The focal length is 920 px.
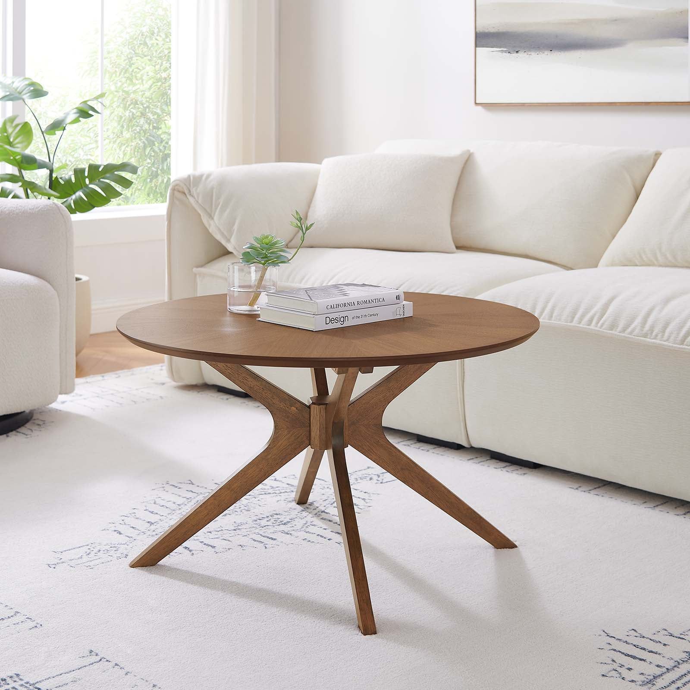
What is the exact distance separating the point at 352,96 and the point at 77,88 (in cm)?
124

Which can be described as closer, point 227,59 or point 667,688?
point 667,688

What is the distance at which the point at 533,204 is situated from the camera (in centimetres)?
295

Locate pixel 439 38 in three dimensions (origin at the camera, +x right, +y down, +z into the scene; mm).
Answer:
(390, -1270, 3820)

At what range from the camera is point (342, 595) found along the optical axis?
5.52 ft

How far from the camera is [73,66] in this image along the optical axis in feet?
13.6

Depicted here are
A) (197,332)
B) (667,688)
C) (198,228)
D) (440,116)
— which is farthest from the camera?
(440,116)

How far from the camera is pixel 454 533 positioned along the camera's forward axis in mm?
1969

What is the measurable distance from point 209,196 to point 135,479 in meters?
1.12

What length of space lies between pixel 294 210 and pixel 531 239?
2.72 ft

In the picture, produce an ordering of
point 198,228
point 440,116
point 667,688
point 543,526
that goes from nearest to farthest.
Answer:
point 667,688
point 543,526
point 198,228
point 440,116

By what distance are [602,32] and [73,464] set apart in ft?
7.58

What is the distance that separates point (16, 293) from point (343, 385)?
1271mm

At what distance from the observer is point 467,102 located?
12.3 ft

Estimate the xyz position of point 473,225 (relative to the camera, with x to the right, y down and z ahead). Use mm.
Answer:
(431, -399, 3088)

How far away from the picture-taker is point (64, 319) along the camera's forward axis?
2.81 metres

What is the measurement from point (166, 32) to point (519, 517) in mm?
3256

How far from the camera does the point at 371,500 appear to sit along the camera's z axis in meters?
2.16

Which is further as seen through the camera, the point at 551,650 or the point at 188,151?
the point at 188,151

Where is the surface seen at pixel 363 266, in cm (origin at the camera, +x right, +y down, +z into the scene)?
(6, -24, 278)

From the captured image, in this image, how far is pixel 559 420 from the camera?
2.27 metres

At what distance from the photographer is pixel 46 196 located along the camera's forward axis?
360cm

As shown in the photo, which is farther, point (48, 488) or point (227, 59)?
point (227, 59)
